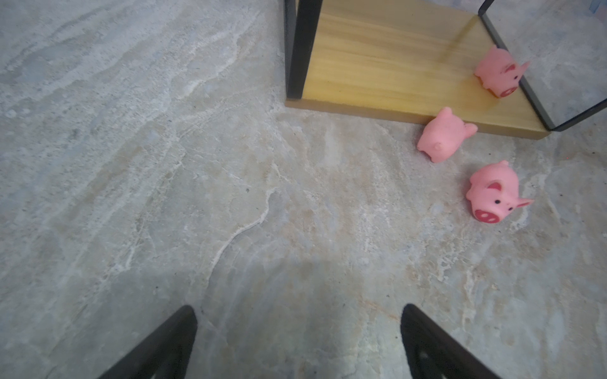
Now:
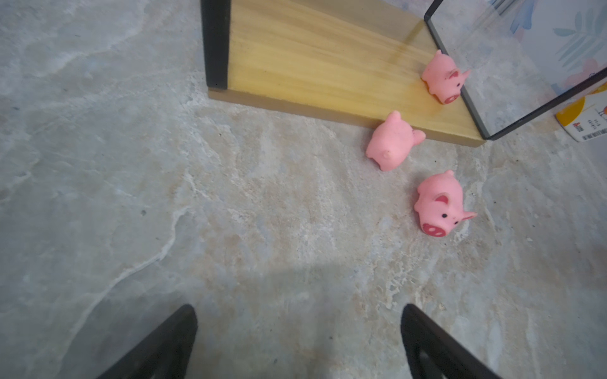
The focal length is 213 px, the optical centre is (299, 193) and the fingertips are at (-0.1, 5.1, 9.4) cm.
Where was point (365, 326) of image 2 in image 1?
[418, 291]
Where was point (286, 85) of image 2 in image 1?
[345, 91]
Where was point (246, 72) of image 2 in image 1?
[313, 84]
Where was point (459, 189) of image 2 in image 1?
[514, 178]
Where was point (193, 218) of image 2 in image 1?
[279, 195]
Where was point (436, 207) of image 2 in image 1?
[488, 194]
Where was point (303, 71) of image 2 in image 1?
[359, 78]
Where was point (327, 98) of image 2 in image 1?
[380, 100]
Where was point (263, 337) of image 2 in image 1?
[334, 286]
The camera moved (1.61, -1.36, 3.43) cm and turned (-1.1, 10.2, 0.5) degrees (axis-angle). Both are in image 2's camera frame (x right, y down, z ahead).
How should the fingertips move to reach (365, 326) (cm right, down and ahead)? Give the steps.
Same point in image 1: (418, 291)
Lens distortion: small
Without the rotation = (418, 291) rotated by (1.1, -10.2, -0.5) degrees = (372, 278)
Disparity in y = 278 - 326 = -48 px
Pixels from centre = 278 - 193 = 85 px
Depth = (focal length * move down - pixels from centre * move ahead) / disparity = (213 * (-1.36) - 85 * 3.43) / (-48) = (-289.68 - 291.55) / (-48) = -581.23 / (-48) = 12.1 cm
Right of the camera ≈ 3.8 cm
Down from the camera ≈ 7.0 cm
Offset = (right, down, depth) - fingertips = (3.8, 7.0, 12.1) - (-0.1, 5.1, 9.4) = (3.9, 1.9, 2.7) cm
Between the fingers? no
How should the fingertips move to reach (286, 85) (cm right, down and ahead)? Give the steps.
Same point in image 1: (345, 91)
Lens distortion: small
Without the rotation = (345, 91) rotated by (1.1, -10.2, -0.5) degrees = (306, 88)
Disparity in x = 306 - 286 = 20 px
Pixels from centre = 306 - 299 = 7 px
Depth = (focal length * move right - pixels from centre * move ahead) / disparity = (213 * 1.61 - 7 * 3.43) / 20 = (342.93 - 24.01) / 20 = 318.92 / 20 = 15.9 cm
Right of the camera ≈ -0.9 cm
Down from the camera ≈ -7.6 cm
Offset = (right, down, depth) - fingertips = (-0.9, -7.6, 15.9) - (-0.1, 5.1, 9.4) = (-0.8, -12.7, 6.5) cm
Between the fingers? no
